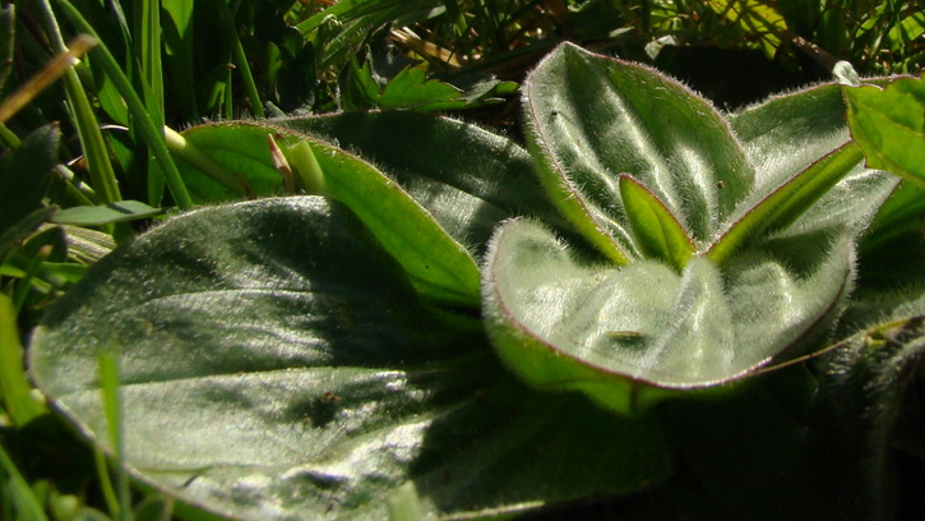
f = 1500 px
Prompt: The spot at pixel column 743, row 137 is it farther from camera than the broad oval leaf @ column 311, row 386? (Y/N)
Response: Y

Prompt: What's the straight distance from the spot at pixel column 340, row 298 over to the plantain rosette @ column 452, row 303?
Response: About 14mm, straight-line.

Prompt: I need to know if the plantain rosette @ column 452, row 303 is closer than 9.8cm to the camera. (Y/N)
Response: N

